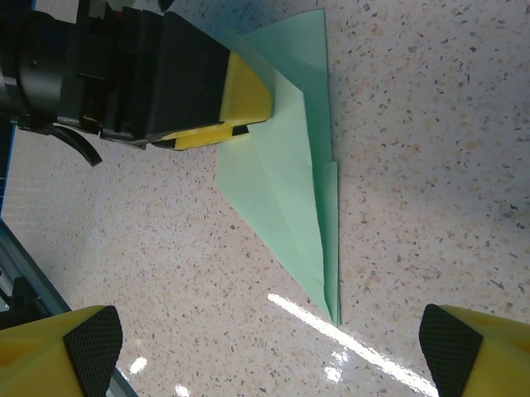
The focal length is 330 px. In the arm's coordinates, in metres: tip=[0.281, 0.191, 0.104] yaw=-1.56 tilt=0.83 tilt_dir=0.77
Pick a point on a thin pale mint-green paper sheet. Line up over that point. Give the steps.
Thin pale mint-green paper sheet: at (277, 171)
Where the gripper would land: (381, 282)
Gap right in the image ~ -0.060 m
Gap up in the image ~ 0.066 m
Image right, in the arm's axes = (cos(yaw), sin(yaw)) = (cos(-1.56), sin(-1.56)) = (0.011, -1.000)
Image up, in the arm's axes = (-sin(yaw), cos(yaw)) = (1.000, 0.011)
Move = gap right * image right + gap up * image up = -0.060 * (0.011, -1.000) + 0.066 * (1.000, 0.011) = (0.065, 0.061) m
New position = tip + move = (0.281, 0.191) + (0.065, 0.061) = (0.346, 0.252) m
Length of the move = sqrt(0.065**2 + 0.061**2) = 0.089 m
Already lined up (within 0.02 m)? 0.089 >= 0.02, so no
